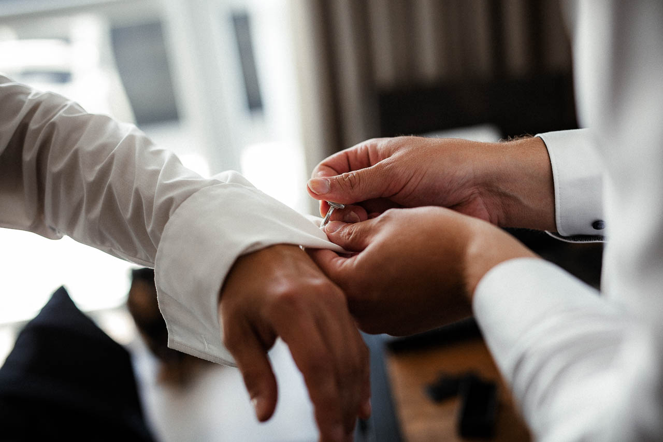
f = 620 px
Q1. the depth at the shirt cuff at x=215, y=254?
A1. I'd estimate 37.6 centimetres.

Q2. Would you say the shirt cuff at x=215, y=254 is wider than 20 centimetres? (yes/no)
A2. No.

